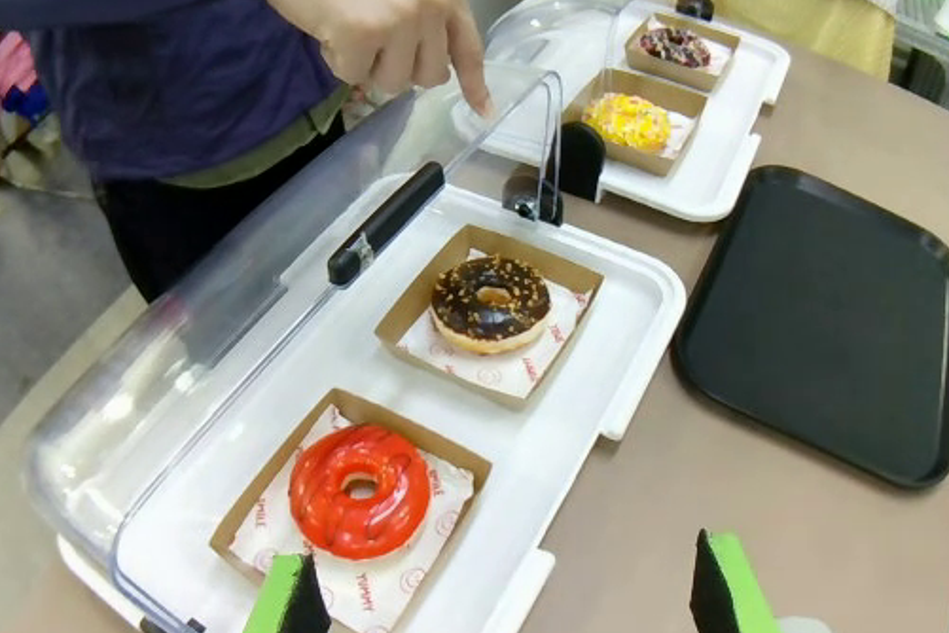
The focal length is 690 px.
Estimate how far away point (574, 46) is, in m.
0.52
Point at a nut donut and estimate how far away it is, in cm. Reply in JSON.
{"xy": [489, 304], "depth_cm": 53.1}
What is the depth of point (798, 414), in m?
0.50
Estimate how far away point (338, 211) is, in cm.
35.2
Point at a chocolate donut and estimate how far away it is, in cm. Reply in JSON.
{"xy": [671, 44], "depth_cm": 79.0}
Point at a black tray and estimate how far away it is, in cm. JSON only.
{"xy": [823, 323], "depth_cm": 55.6}
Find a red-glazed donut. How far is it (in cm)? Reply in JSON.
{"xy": [343, 524], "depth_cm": 40.8}
